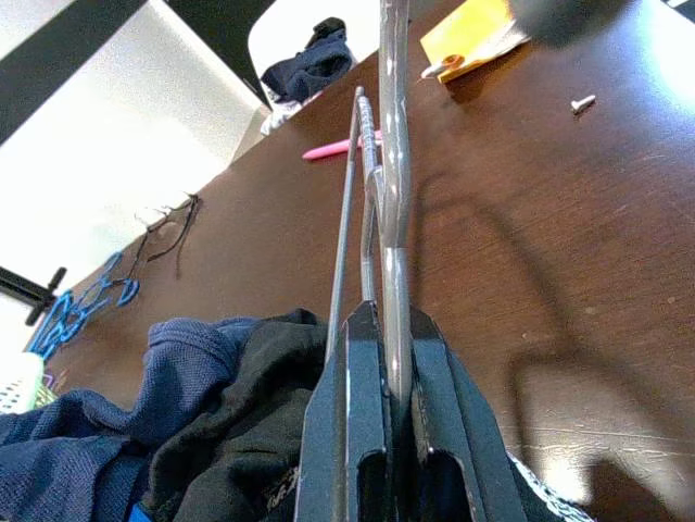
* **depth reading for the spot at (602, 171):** 218 millimetres.
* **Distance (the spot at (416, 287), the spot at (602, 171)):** 112 millimetres.
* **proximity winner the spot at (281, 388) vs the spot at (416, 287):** The spot at (281, 388).
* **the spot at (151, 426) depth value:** 206 millimetres.
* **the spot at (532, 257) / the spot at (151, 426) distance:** 200 millimetres.
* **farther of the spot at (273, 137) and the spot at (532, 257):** The spot at (273, 137).
